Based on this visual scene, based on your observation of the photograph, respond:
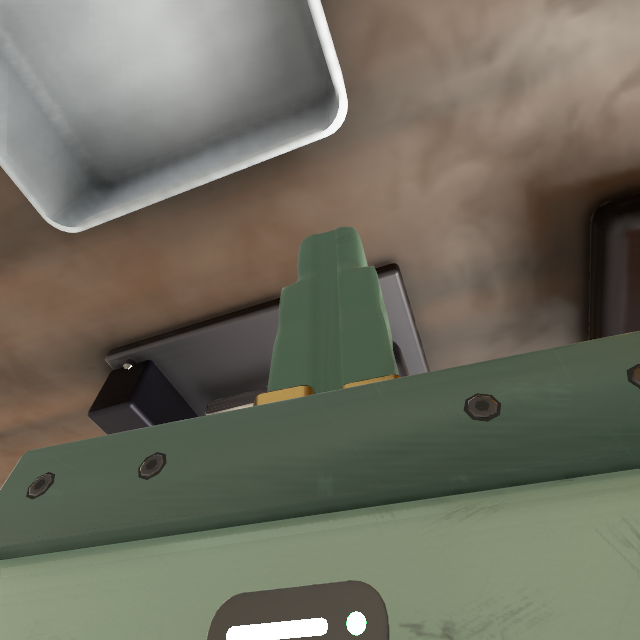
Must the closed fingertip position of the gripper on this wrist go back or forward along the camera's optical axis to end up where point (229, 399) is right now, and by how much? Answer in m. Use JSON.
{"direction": "forward", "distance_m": 0.100}

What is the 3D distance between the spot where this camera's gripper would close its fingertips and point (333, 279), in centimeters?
3.3

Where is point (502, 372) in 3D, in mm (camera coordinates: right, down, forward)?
(26, 8, 62)

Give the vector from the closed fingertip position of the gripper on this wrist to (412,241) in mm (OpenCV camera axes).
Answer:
(41, -17, 63)

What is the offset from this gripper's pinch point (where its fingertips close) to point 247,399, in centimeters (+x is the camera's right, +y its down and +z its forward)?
(-4.7, 6.8, 9.4)

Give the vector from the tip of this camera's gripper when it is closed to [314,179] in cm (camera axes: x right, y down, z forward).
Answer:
(-0.8, -4.1, 4.4)

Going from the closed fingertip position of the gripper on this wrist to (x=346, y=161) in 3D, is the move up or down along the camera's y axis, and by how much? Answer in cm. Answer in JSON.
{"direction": "up", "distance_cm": 4.8}

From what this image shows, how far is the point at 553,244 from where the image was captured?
21.5 centimetres

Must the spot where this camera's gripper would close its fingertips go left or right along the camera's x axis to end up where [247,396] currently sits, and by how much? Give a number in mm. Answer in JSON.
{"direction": "left", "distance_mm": 47}

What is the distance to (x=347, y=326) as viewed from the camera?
100 mm

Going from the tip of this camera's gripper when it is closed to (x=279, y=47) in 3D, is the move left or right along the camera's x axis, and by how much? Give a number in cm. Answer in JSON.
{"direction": "left", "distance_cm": 2.0}

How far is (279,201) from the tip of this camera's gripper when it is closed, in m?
0.07

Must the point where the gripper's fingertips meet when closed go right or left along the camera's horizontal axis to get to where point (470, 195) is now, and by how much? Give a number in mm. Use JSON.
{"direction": "right", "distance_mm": 65}

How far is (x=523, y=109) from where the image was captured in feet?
0.58

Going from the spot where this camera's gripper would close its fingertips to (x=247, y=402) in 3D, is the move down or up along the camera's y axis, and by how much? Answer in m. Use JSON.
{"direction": "down", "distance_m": 0.070}

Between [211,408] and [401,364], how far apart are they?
11.4 centimetres

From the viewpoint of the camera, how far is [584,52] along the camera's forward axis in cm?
16.4

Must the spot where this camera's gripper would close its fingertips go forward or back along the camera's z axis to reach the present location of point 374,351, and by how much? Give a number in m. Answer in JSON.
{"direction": "back", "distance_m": 0.060}
